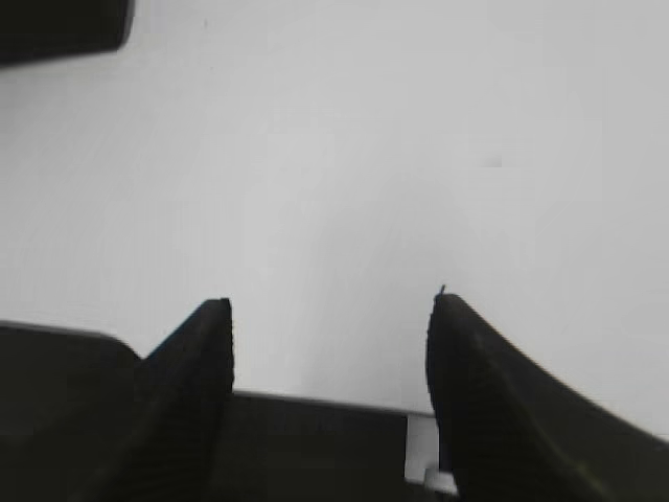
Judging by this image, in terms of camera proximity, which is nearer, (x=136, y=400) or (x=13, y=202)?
(x=136, y=400)

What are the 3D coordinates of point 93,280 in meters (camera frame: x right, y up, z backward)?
(-0.156, -0.031, -0.332)

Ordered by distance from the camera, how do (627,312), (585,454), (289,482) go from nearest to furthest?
(585,454) < (289,482) < (627,312)

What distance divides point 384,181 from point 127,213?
0.584ft

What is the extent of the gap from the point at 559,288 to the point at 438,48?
205 mm

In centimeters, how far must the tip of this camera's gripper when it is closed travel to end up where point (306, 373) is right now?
19.9

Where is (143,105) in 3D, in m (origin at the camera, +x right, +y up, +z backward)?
(-0.144, 0.095, -0.385)

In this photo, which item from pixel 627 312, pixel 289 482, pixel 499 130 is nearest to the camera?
pixel 289 482

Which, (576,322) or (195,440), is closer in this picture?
(195,440)

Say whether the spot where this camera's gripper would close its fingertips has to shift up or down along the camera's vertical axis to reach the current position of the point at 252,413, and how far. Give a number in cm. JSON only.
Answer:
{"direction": "down", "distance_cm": 8.0}

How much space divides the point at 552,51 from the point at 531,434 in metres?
0.402

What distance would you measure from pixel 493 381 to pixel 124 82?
1.269 ft

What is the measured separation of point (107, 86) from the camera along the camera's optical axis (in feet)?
1.284

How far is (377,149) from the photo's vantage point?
0.372 meters

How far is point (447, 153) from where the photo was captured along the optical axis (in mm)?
371

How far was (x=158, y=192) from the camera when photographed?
0.357m

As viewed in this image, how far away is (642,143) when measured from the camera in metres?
0.374

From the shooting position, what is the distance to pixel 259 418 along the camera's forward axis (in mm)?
299

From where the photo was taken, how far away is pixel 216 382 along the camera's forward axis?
0.342 feet

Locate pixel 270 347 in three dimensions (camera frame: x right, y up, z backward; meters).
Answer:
(-0.041, -0.071, -0.315)

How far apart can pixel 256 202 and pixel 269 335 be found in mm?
93

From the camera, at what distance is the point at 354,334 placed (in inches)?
12.58

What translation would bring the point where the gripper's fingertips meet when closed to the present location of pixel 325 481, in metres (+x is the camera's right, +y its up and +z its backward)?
(-0.005, -0.113, -0.166)

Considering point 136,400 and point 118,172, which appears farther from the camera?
point 118,172

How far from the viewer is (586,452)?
0.064 m

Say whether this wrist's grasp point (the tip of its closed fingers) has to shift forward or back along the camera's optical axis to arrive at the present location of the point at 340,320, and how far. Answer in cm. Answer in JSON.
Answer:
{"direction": "forward", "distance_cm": 20.2}

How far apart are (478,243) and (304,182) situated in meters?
0.126
